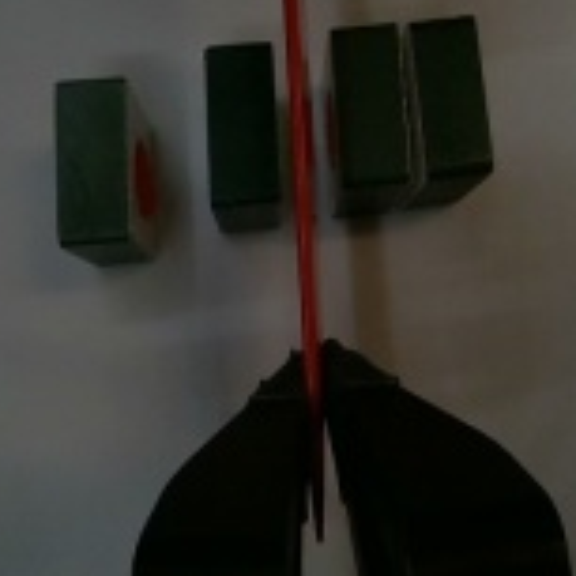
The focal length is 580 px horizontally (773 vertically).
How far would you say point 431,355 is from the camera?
0.18 meters

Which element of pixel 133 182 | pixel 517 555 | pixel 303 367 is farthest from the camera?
pixel 133 182

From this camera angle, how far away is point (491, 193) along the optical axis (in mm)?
182

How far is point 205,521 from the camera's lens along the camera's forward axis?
0.08 metres

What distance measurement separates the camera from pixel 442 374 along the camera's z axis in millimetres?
178

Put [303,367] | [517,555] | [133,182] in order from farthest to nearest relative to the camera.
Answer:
[133,182] → [303,367] → [517,555]

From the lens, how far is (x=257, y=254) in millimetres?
184

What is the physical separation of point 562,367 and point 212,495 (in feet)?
0.44

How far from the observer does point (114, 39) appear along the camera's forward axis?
19.3 centimetres

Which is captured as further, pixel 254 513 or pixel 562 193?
pixel 562 193

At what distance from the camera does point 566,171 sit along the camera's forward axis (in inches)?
7.17

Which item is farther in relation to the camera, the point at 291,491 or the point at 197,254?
the point at 197,254

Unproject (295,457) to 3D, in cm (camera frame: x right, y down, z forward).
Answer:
(0.1, 2.0, 9.0)

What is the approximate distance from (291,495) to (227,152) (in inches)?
3.59

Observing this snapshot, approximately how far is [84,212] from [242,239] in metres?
0.05

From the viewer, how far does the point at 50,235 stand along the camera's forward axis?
187 millimetres

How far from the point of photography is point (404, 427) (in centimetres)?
9.5

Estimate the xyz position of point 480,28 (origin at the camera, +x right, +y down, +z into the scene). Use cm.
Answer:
(6.3, -6.4, 18.8)

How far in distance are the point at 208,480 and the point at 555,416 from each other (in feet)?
0.43

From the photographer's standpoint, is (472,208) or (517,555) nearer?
(517,555)

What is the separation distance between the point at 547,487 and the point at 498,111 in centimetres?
9.0

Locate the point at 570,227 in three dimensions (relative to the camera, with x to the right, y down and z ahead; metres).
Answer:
(0.089, -0.014, 0.180)

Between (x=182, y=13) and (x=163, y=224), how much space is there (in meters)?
0.05
